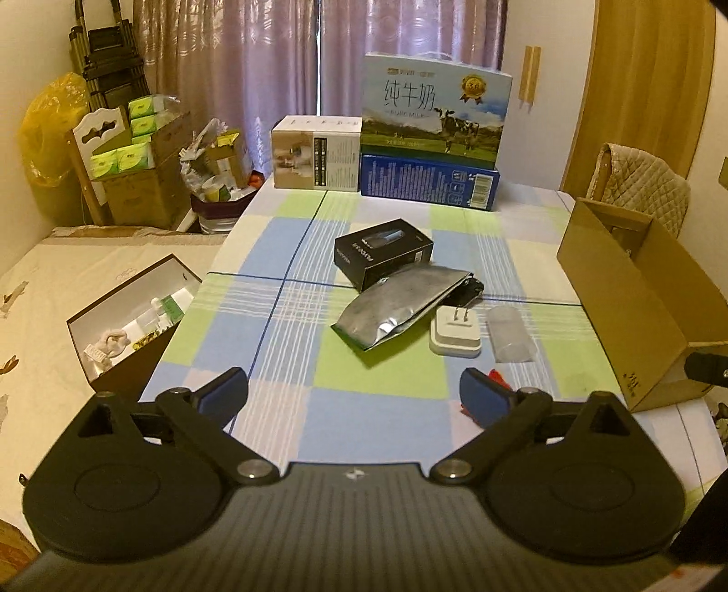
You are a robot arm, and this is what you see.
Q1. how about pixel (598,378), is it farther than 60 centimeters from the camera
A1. Nope.

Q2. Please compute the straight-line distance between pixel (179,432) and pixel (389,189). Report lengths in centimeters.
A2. Around 65.9 centimeters.

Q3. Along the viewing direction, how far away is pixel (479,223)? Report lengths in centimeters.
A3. Around 63.2 centimeters.

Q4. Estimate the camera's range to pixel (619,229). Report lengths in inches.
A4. Around 19.4 inches.

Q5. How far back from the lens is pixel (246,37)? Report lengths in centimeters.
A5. Around 125.6 centimeters.

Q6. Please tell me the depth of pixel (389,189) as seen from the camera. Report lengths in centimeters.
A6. Around 67.5 centimeters.

